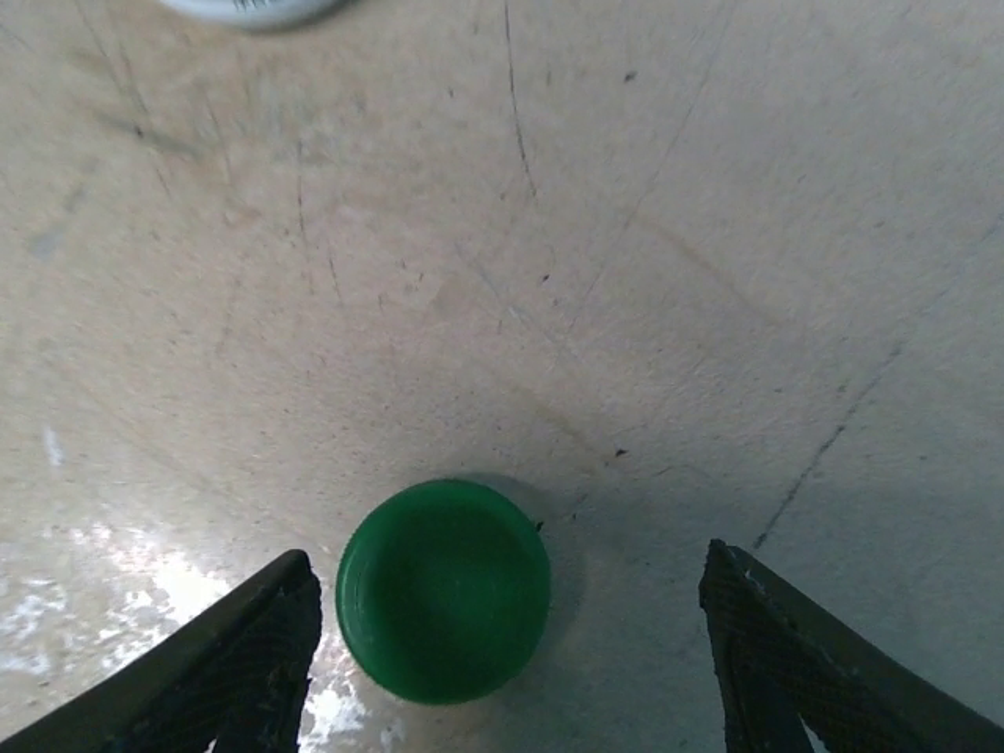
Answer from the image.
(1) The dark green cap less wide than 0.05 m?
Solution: Yes.
